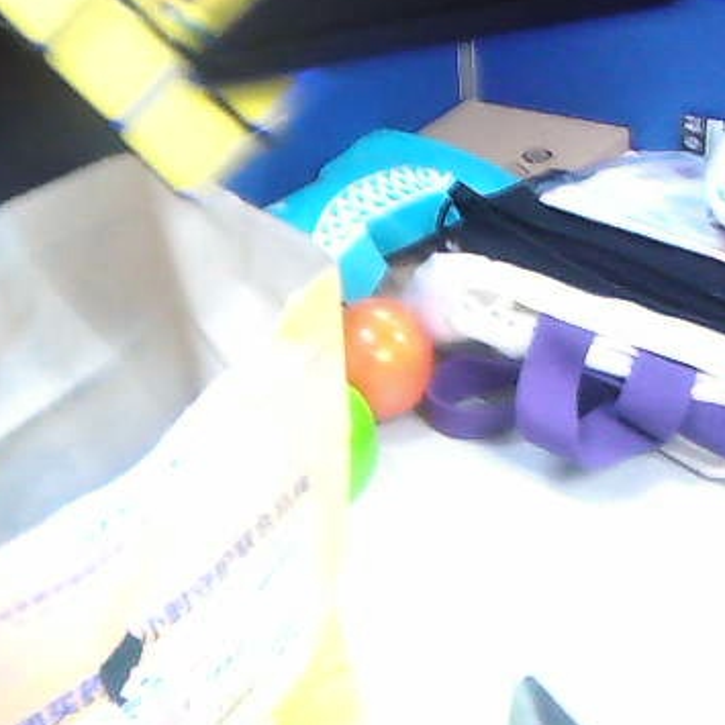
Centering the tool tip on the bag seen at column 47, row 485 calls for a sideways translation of 72 millimeters left.
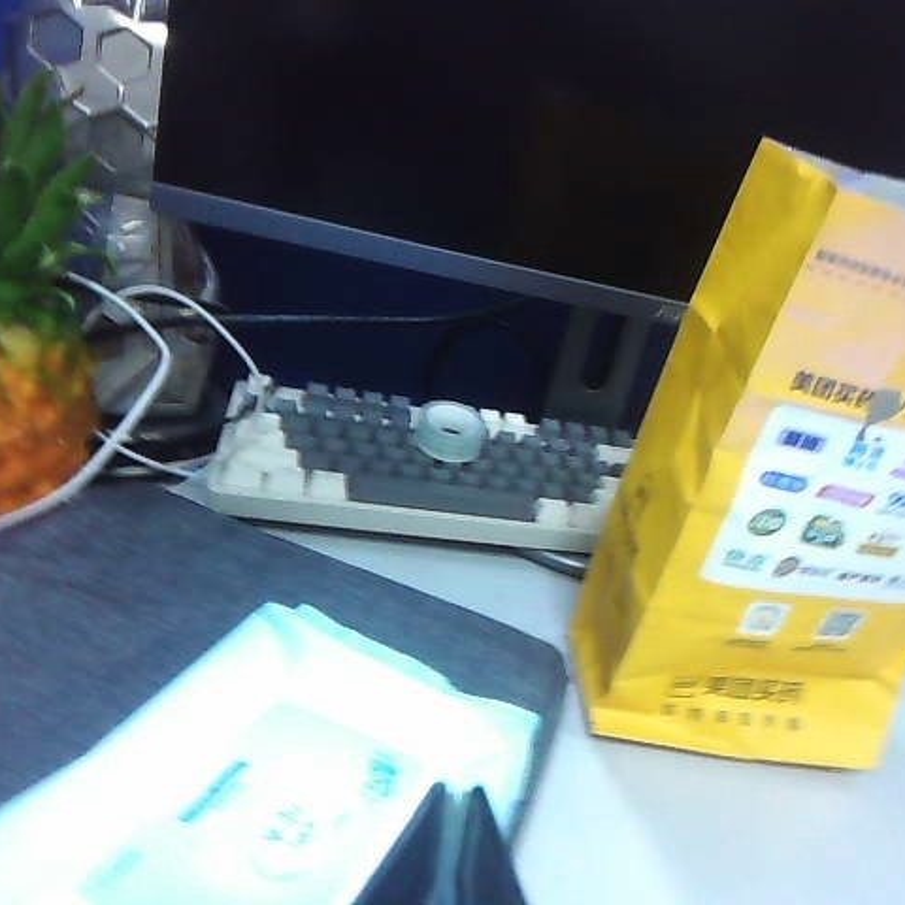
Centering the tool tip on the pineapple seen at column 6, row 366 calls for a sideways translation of 234 millimeters left.
